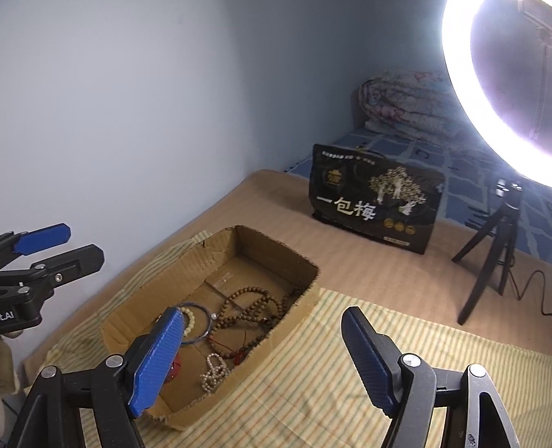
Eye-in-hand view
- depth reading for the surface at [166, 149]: 44.2 cm.
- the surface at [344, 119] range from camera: 97.5 cm.
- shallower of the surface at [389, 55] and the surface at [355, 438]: The surface at [355, 438].
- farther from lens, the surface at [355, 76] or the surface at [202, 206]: The surface at [355, 76].
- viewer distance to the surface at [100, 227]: 37.5 cm.
